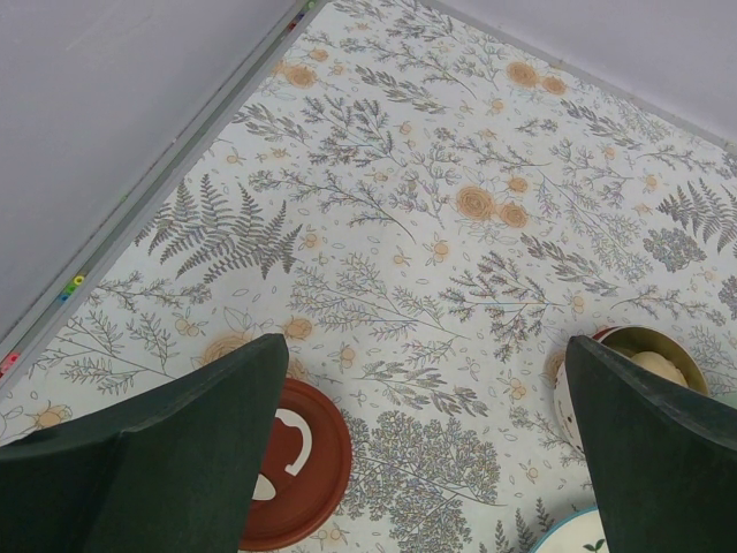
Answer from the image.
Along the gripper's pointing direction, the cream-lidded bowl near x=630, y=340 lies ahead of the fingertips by 0.145 m.
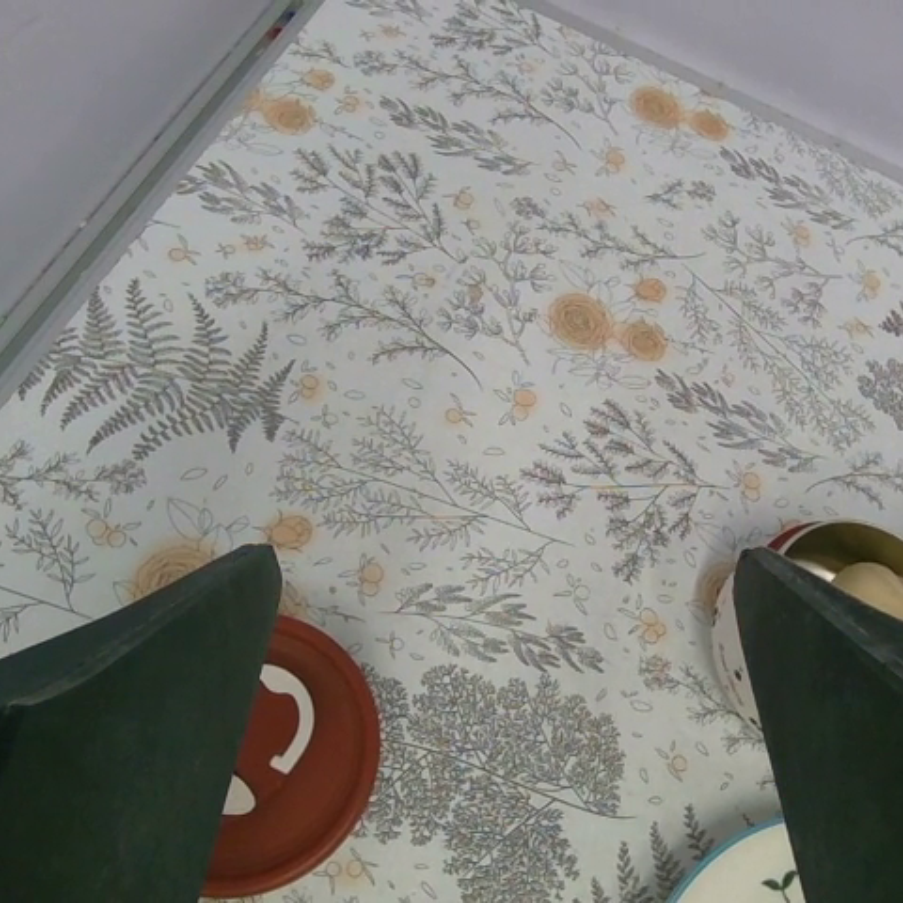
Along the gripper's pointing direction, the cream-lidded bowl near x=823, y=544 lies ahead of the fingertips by 0.148 m.
